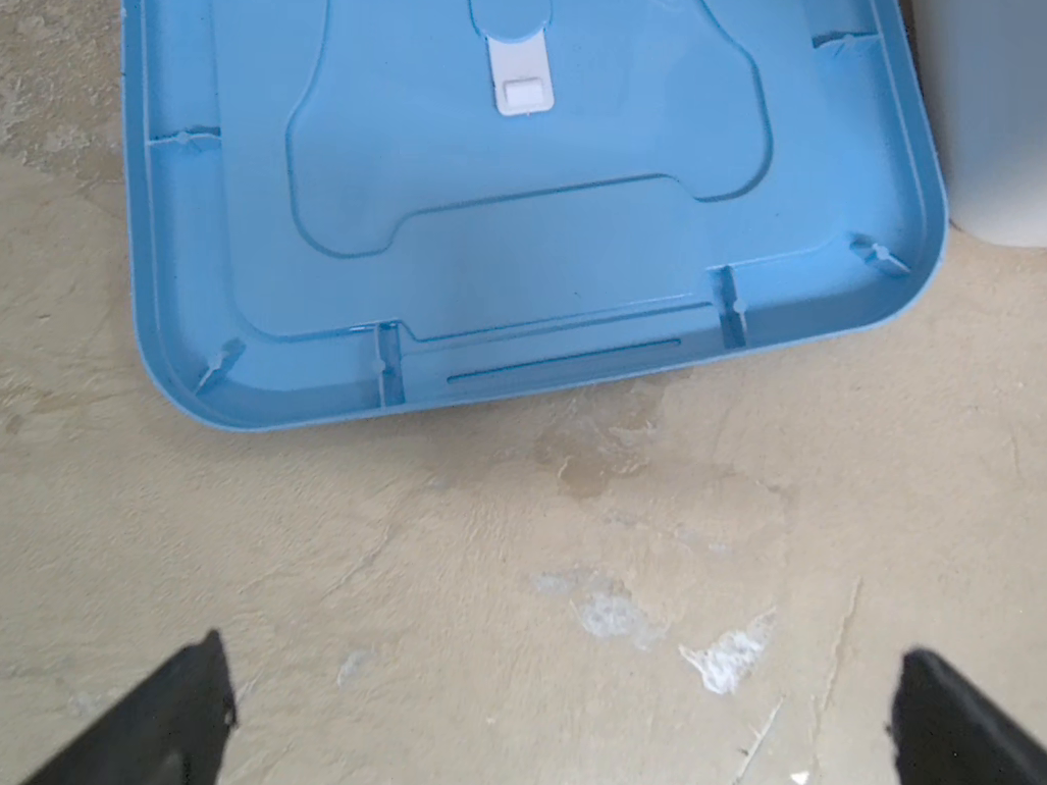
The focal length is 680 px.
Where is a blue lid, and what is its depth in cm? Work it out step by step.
Position in the image: (532, 140)
Edges: (124, 70), (907, 52)
Size in pixels = √((907 − 124)² + (70 − 52)²) = 783 px
Physical size ≈ 25.4 cm
Distance = focal length × physical size ÷ size in pixels = 680 × 25.4 ÷ 783 = 22.1 cm
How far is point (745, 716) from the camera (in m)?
0.194
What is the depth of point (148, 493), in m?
0.204
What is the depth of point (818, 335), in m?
0.200
